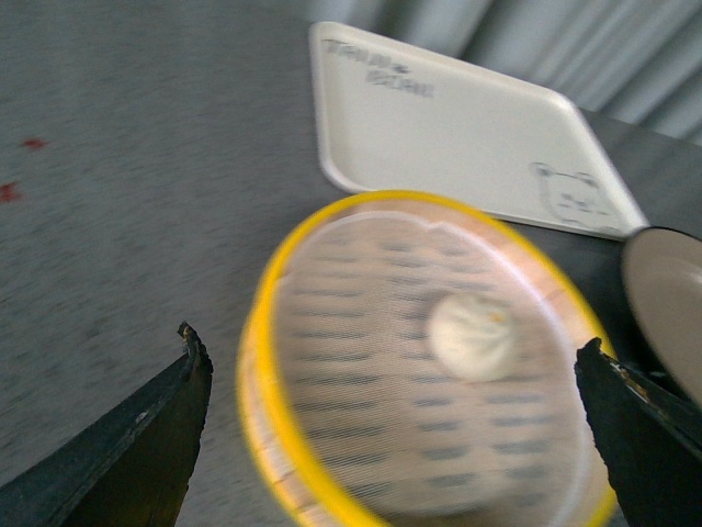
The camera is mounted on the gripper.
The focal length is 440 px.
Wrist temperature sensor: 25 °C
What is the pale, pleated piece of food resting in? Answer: A round steamer with a yellow rim
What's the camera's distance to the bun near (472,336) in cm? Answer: 25.7
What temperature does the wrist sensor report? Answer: 25 °C
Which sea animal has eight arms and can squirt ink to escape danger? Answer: The octopus has eight arms and can squirt ink to escape danger.
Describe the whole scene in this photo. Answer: A round, yellow-rimmed steamer with a slatted, cloth-lined base sits on a dark grey surface, holding one pale bun. Behind it is a white rectangular tray with a bear drawing and some lettering, and part of a brownish round object shows at the right. Two dark gripper fingers reach in from the lower edges.
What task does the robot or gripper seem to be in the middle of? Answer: It seems to be handling a bun in a round steamer basket, either picking it up or having just placed it.
